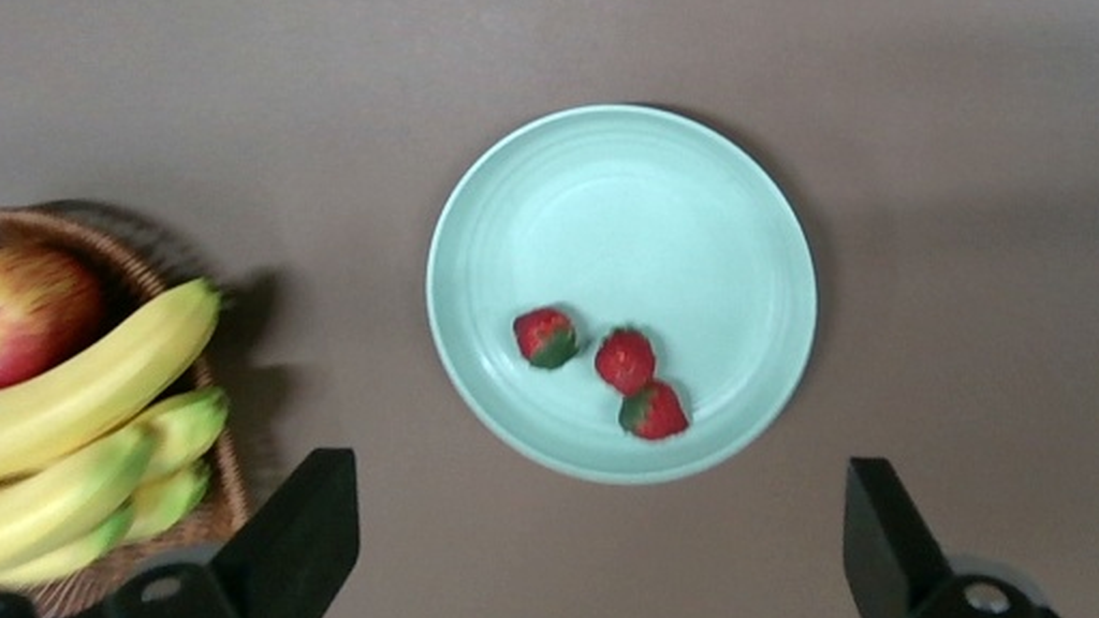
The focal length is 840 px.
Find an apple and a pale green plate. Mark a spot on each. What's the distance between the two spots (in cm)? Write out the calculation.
Apple: at (16, 316), depth ≈ 40.8 cm
Pale green plate: at (692, 204), depth ≈ 42.8 cm
Offset in the image plane ≈ 34.0 cm
Depth offset = 42.8 − 40.8 = 2.0 cm
Straight-line distance = √(offset in the image plane² + depth offset²) = √(34.0² + 2.0²) = 34.1 cm
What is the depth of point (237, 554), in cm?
11.5
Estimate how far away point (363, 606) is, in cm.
49.8
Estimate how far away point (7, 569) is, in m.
0.41
